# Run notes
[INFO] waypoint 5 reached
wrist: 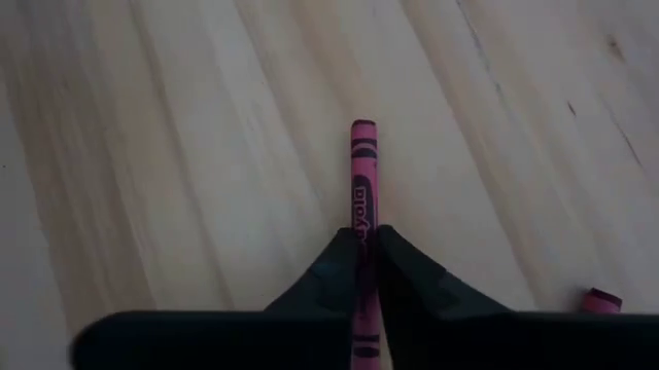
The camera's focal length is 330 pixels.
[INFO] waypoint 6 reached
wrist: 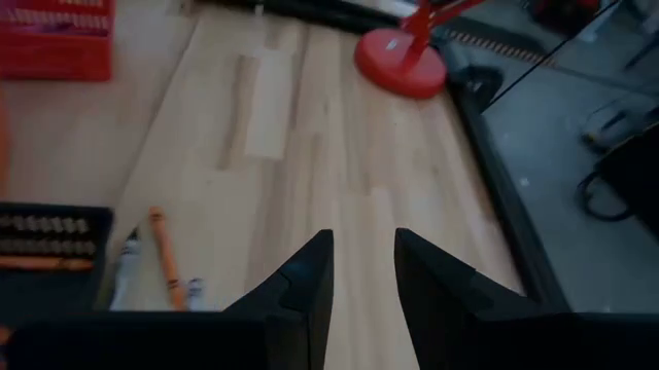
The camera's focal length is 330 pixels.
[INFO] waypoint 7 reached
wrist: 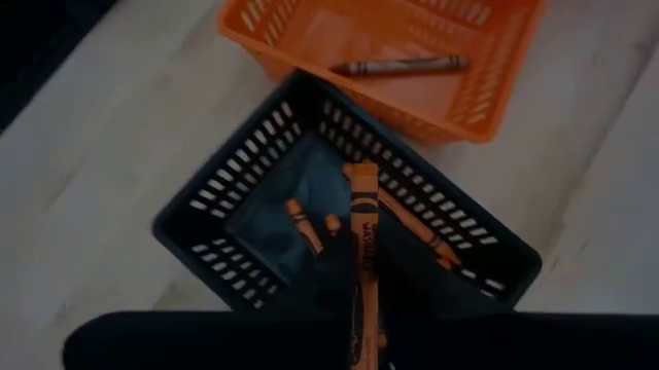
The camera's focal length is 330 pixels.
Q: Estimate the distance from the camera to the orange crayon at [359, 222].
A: approx. 9.8 cm
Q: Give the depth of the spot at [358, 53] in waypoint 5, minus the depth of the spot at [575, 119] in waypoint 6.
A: -226.5 cm
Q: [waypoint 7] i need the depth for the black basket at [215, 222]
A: approx. 19.7 cm
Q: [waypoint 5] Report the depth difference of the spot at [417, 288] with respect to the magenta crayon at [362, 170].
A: approx. -3.3 cm
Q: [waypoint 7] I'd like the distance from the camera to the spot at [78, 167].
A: approx. 21.1 cm
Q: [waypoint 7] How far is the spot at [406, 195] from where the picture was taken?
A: approx. 19.4 cm
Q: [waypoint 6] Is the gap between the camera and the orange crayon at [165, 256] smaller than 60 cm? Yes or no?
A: yes
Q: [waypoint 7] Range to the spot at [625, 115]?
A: approx. 22.1 cm
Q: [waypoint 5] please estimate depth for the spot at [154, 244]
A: approx. 10.2 cm
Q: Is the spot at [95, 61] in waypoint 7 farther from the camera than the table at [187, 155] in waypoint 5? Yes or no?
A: yes
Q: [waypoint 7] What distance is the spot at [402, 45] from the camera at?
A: approx. 22.4 cm
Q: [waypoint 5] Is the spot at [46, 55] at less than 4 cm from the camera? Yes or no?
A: no
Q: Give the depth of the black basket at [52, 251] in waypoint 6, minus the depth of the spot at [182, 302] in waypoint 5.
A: 13.1 cm
